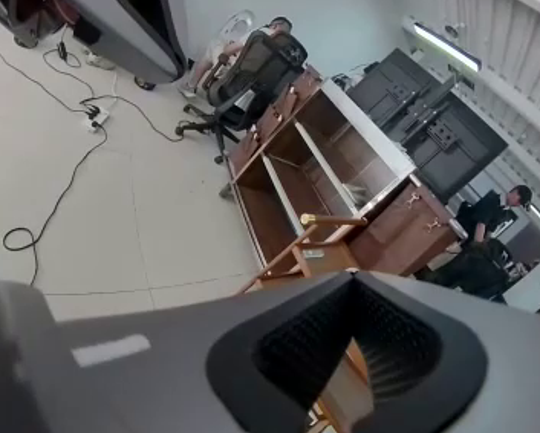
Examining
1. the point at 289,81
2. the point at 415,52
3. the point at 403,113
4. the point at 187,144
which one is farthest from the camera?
the point at 415,52

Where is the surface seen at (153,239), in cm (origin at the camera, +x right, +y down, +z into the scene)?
(-58.7, 12.9, 122.9)

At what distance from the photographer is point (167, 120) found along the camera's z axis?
5.966 feet

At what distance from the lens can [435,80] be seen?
116.5 cm

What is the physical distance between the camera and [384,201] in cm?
83.9

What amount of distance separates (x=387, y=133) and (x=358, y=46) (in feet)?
8.223

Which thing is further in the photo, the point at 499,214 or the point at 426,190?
the point at 499,214

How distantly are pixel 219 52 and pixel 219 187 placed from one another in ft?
3.545

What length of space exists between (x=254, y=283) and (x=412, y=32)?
4.334 m

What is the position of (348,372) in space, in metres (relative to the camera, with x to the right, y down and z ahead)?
(0.246, 0.607, 0.812)

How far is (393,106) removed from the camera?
54.81 inches

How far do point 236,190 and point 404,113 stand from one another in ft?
4.198

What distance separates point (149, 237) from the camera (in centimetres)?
121.6

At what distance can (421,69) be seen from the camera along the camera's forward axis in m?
1.231

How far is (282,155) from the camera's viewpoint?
1536mm

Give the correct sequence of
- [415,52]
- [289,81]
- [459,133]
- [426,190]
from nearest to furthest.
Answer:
[426,190] < [459,133] < [289,81] < [415,52]

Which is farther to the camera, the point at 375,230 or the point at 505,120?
the point at 505,120

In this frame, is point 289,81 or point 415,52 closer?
point 289,81

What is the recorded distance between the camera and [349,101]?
3.210 feet

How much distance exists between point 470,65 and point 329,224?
2.760m

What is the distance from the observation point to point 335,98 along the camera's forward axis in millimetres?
1047

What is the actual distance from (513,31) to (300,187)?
2690mm

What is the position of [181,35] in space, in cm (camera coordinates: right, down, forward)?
(-7.7, -12.6, 14.6)
